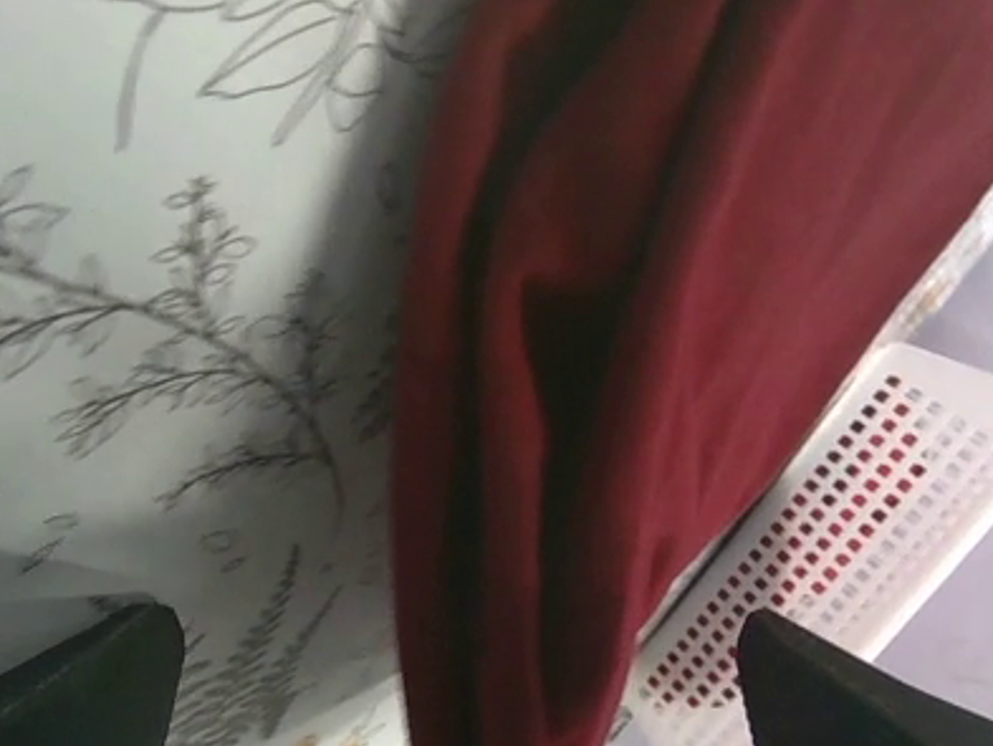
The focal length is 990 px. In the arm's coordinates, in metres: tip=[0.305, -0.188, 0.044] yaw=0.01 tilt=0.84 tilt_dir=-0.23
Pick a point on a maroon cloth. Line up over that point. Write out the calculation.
Maroon cloth: at (734, 104)
Where the gripper would land: (448, 624)
Offset right in the image ≈ 0.057 m
Offset up in the image ≈ 0.058 m
Image right, in the arm's axes = (cos(yaw), sin(yaw)) = (cos(0.01), sin(0.01)) = (1.000, 0.010)
Image up, in the arm's axes = (-sin(yaw), cos(yaw)) = (-0.010, 1.000)
Move = offset right × image right + offset up × image up = 0.057 × (1.000, 0.010) + 0.058 × (-0.010, 1.000) = (0.056, 0.059) m
New position = tip + move = (0.305, -0.188) + (0.056, 0.059) = (0.361, -0.129) m
Distance to move = √(0.056² + 0.059²) = 0.081 m
Lined up before the move (within 0.02 m)? 0.081 ≥ 0.02, so no
